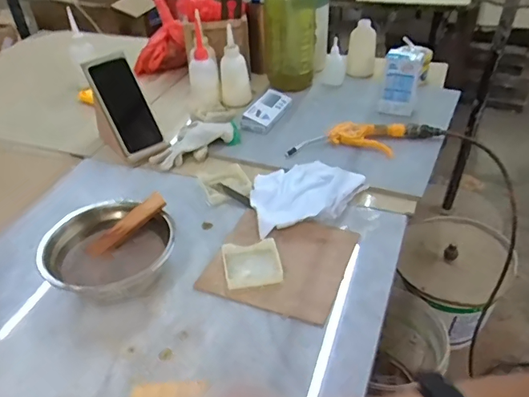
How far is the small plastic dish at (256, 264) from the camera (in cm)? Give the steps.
Endpoints: (223, 269), (281, 260)
Real size ≈ 7.8 cm
Size in pixels = sqrt((281 - 223)^2 + (269 - 260)^2) = 59 px
Focal length ≈ 460 px
Distance from the camera = focal length * real size / size in pixels = 460 * 7.8 / 59 = 60.8 cm
